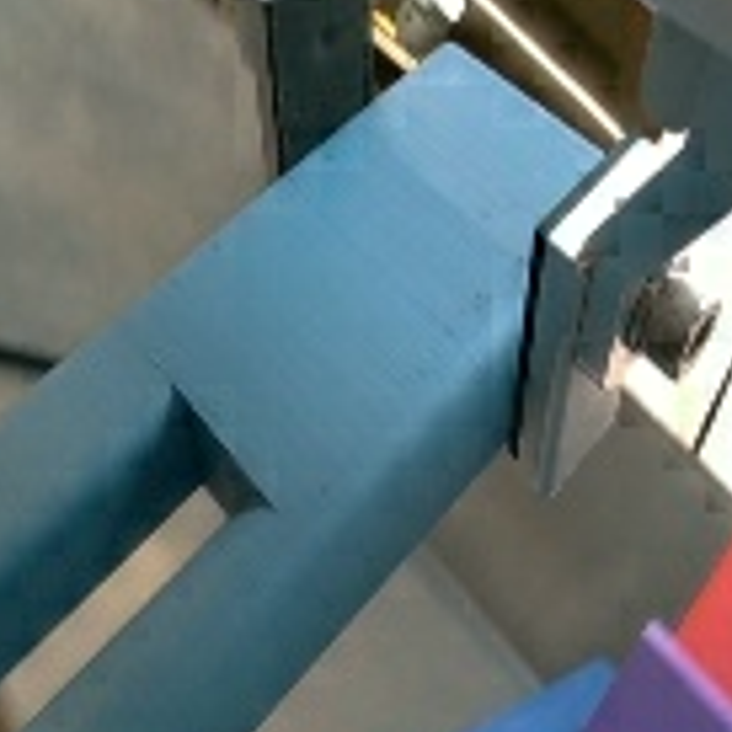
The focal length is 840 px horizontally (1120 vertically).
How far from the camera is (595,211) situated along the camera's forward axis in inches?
6.12

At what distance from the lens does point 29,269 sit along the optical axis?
413mm

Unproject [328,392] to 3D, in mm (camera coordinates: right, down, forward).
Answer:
(-8, 4, 173)

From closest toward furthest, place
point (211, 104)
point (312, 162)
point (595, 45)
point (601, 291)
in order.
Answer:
point (601, 291) < point (312, 162) < point (211, 104) < point (595, 45)

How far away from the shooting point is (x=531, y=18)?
3480 millimetres

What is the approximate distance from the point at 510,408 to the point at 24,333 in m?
0.29

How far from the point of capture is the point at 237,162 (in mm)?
581

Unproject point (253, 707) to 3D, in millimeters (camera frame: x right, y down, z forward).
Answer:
(-22, 50, 159)

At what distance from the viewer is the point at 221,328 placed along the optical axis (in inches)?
7.29

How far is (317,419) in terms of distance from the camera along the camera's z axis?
16.9cm

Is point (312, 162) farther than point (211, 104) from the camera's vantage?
No

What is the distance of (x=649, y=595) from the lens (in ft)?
1.67

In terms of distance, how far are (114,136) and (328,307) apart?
1.102 ft

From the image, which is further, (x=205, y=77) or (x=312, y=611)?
(x=205, y=77)

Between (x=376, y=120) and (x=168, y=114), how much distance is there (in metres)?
0.34

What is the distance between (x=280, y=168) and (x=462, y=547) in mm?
372

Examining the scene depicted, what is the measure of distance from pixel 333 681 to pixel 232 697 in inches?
9.01

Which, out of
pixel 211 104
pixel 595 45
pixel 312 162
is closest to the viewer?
pixel 312 162

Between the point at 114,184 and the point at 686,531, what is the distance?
0.37 m

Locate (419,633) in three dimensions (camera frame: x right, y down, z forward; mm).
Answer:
(31, 115, 468)

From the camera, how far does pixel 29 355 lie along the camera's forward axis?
407 millimetres

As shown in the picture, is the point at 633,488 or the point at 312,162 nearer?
the point at 312,162

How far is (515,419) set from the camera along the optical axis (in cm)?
18.6
